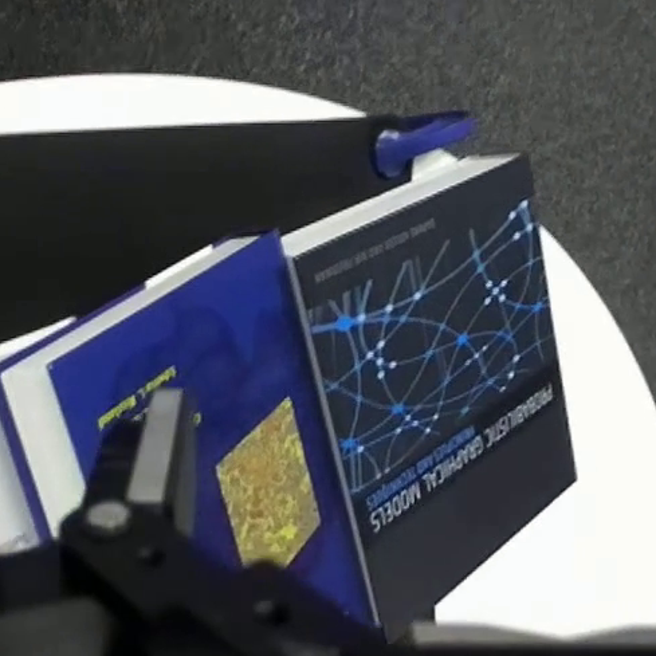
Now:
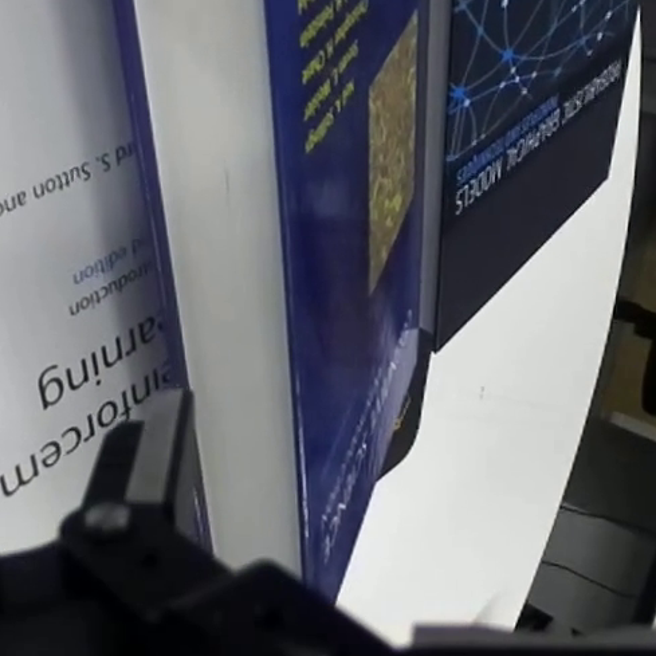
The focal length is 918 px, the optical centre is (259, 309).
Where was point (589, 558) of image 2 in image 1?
out of view
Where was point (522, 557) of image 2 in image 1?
out of view
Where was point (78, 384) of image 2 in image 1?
out of view
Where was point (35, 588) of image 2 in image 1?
on the gripper
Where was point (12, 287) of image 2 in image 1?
out of view
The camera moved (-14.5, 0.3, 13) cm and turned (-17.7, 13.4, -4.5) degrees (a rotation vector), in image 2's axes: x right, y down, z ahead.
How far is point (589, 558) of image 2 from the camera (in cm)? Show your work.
Match in image 1: out of view, so can't triangulate
Depth by eye: about 259.8 cm
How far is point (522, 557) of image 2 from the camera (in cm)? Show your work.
Match in image 1: out of view, so can't triangulate
Depth by eye: about 89.9 cm
